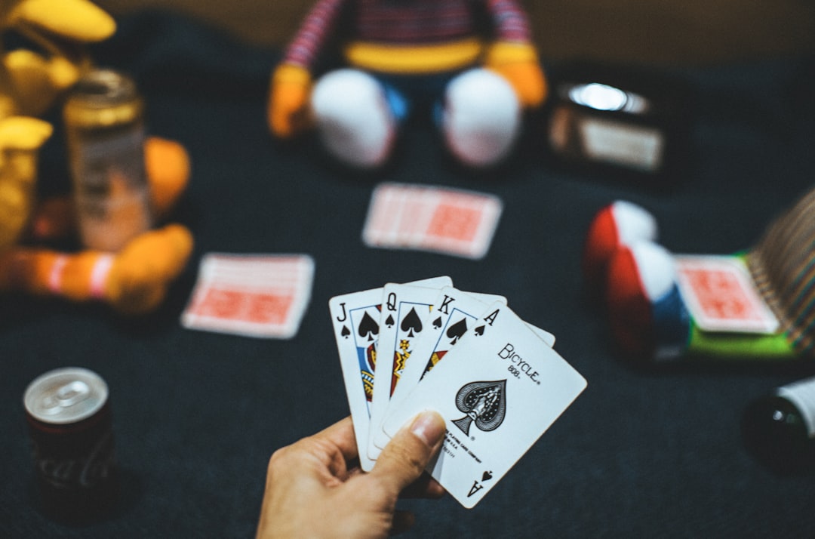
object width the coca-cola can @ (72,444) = 54 mm.
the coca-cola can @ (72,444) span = 102 mm.
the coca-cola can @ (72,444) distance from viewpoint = 760 mm.
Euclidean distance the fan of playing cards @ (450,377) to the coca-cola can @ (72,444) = 268 mm.
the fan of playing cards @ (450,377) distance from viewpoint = 666 mm.
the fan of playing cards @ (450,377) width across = 124 mm.
